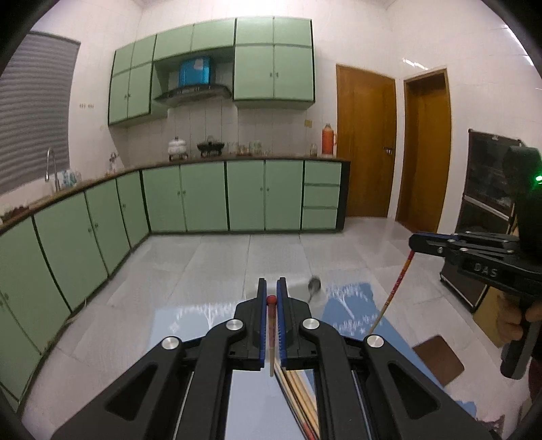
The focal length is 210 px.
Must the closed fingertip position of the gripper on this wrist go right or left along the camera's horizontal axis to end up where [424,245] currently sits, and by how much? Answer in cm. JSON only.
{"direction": "right", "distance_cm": 14.8}

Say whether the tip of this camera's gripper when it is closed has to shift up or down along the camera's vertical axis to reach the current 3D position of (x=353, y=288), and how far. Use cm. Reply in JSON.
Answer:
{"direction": "down", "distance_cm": 13.7}

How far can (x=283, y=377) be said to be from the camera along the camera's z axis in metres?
0.315

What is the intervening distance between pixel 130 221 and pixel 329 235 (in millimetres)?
2011

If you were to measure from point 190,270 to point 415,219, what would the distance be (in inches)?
106.90

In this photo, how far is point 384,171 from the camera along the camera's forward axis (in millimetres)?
2431

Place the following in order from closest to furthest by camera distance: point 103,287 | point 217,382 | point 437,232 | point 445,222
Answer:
point 217,382
point 103,287
point 445,222
point 437,232

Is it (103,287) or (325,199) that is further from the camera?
(325,199)

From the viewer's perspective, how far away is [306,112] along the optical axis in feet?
6.978

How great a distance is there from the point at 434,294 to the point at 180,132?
301.0 cm

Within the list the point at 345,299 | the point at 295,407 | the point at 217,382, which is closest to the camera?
the point at 217,382

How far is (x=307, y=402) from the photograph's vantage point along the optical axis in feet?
0.857

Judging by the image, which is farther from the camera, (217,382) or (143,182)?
(143,182)

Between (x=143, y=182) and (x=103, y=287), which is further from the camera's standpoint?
(x=143, y=182)

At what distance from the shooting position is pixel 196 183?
6.219 ft

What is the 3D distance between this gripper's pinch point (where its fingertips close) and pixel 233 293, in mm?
1244

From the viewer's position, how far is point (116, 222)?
1.427 meters

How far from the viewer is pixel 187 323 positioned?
43.2 cm

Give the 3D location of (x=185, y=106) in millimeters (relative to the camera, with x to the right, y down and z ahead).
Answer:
(-1022, -1479, 2018)

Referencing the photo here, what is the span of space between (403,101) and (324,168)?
1.680 metres

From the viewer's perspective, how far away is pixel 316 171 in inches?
74.07

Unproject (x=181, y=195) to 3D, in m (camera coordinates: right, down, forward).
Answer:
(-0.893, -0.348, 1.932)

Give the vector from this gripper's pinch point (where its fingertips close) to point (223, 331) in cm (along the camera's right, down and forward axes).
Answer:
(-1.8, 0.5, -5.8)

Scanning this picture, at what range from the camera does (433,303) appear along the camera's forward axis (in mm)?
1070

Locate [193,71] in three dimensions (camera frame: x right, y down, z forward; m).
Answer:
(-0.821, -1.692, 1.615)

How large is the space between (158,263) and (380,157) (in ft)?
9.290

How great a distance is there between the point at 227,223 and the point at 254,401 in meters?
1.882
